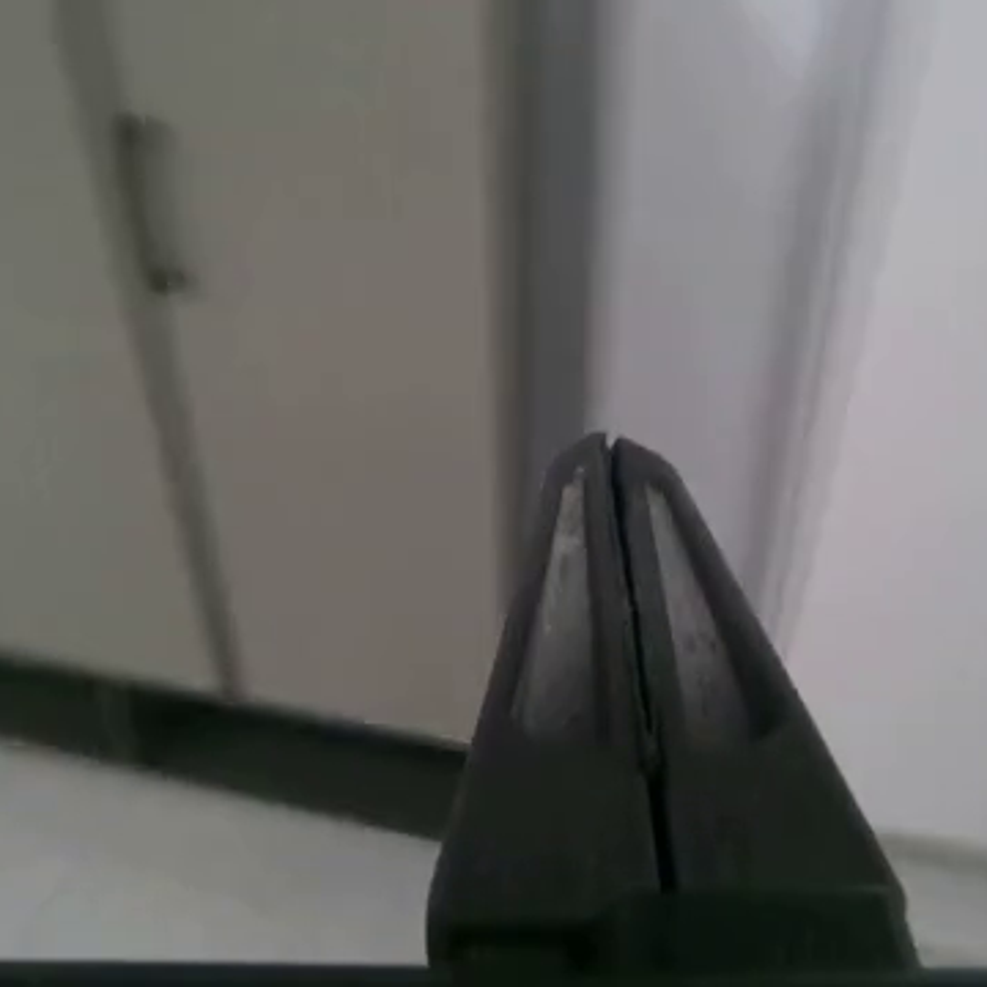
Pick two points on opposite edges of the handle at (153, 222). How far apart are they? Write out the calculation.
Actual span ≈ 11.2 cm
Endpoints: (139, 116), (164, 296)
Span in pixels = sqrt((164 - 139)^2 + (296 - 116)^2) = 182 px
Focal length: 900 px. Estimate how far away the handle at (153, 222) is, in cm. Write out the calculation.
Depth = focal length * actual span / span in pixels = 900 * 11.2 / 182 = 55.4 cm
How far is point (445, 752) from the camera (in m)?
0.894
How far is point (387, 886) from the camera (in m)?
0.810
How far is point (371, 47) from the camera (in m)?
0.491
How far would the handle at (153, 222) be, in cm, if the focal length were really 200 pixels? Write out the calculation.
Depth = focal length * actual span / span in pixels = 200 * 11.2 / 182 = 12.3 cm
